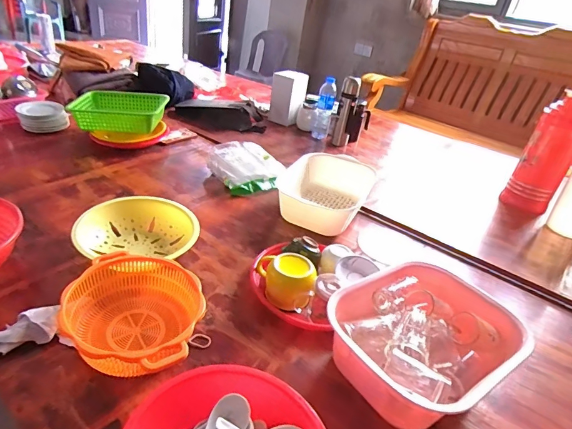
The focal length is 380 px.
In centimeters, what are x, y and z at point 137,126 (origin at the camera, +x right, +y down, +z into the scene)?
(-50.0, -29.8, 125.4)

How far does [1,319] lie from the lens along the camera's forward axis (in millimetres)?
641

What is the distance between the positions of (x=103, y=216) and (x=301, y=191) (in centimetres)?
56.4

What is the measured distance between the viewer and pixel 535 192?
4.009 ft

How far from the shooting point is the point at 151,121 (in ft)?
4.08

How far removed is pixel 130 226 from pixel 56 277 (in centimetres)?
19.8

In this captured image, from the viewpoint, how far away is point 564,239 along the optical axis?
3.643ft

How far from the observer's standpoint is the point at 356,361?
1.920ft

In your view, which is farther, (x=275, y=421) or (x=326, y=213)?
(x=326, y=213)

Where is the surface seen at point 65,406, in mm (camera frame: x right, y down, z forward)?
(-316, 275, 524)

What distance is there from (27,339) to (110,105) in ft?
3.25

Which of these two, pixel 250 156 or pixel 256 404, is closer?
pixel 256 404

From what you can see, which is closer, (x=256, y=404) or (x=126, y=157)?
(x=256, y=404)

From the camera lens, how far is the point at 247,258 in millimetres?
861

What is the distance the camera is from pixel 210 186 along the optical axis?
3.755ft

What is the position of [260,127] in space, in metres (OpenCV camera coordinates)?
(-0.104, -0.352, 1.554)

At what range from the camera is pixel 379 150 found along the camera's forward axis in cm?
151.4

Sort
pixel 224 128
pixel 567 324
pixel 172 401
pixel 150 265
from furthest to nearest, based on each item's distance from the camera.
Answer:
pixel 224 128, pixel 567 324, pixel 150 265, pixel 172 401

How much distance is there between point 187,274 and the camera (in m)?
0.67

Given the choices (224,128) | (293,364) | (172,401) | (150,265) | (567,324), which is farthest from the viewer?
(224,128)

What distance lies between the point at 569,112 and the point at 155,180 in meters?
1.17

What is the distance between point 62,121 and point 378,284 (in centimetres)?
126.9

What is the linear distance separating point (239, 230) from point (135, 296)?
0.33 m
